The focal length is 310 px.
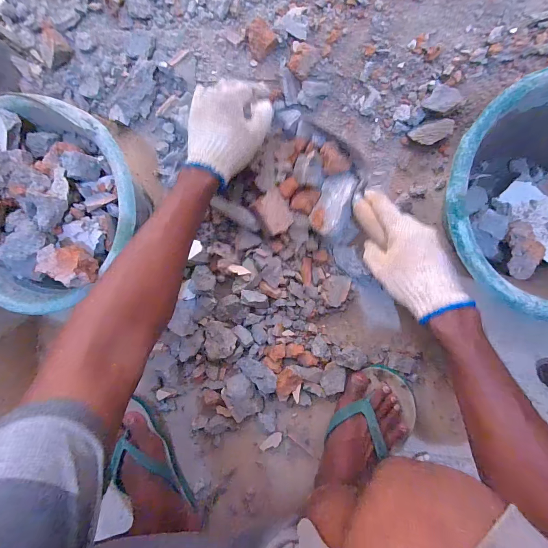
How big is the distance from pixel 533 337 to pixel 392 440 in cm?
26.6

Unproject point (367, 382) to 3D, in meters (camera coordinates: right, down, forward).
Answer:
(0.151, 0.173, 0.489)

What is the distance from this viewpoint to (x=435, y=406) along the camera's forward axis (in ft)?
1.66

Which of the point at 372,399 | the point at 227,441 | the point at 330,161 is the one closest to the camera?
the point at 330,161

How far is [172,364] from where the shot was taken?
52.8 cm

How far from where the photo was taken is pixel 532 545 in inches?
4.46

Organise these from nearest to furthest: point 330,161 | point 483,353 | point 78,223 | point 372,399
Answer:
point 483,353
point 78,223
point 330,161
point 372,399

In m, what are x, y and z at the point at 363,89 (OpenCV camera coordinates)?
(0.137, -0.283, 0.467)

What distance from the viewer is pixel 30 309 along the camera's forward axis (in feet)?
1.28

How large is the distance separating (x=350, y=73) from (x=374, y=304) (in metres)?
0.36

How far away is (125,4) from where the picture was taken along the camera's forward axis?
48.5 centimetres

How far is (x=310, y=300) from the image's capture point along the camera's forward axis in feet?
1.62

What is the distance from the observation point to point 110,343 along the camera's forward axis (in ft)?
0.89

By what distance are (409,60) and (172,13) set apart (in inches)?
14.84

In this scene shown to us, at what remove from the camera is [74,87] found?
511 mm

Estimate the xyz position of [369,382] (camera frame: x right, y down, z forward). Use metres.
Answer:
(0.152, 0.174, 0.489)

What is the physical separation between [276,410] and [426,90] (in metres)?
0.56

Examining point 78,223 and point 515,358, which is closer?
point 78,223

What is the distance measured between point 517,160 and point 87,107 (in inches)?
26.88

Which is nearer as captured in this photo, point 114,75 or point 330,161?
point 330,161

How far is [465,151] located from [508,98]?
6.3cm

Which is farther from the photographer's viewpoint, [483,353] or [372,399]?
[372,399]

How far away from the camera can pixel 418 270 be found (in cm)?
35.5
